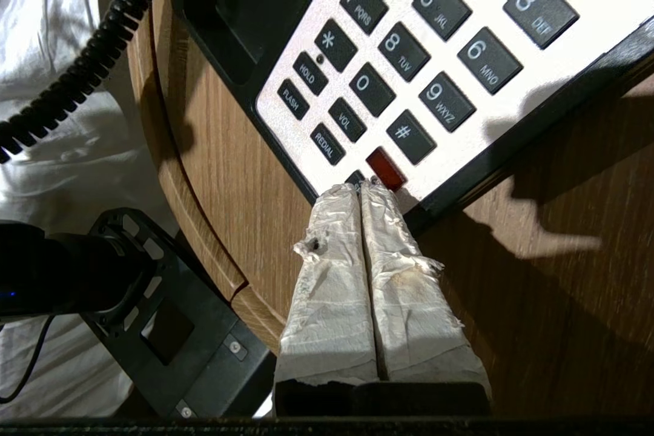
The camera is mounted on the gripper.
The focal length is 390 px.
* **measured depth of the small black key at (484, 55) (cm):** 10.8
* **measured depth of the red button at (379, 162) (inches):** 5.5
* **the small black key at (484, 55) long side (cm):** 1.6
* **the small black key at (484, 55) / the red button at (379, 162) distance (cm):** 4.7
